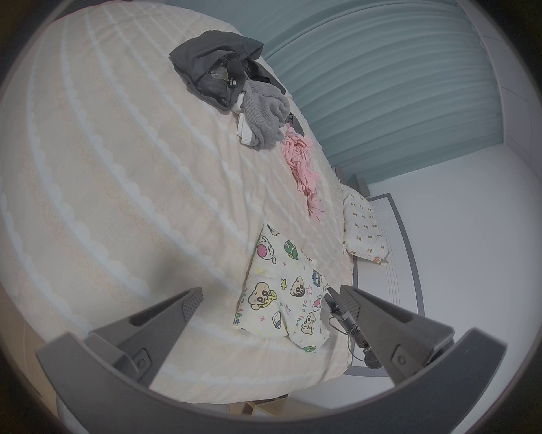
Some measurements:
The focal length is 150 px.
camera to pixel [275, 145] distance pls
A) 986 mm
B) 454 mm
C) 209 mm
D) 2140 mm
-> B
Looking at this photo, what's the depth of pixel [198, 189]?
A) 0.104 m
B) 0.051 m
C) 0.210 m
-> C
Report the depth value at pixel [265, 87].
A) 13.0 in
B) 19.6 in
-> A
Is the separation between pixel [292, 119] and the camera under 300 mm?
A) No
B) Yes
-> A
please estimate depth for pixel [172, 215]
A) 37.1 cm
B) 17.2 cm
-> B
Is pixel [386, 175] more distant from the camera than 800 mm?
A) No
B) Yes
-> B
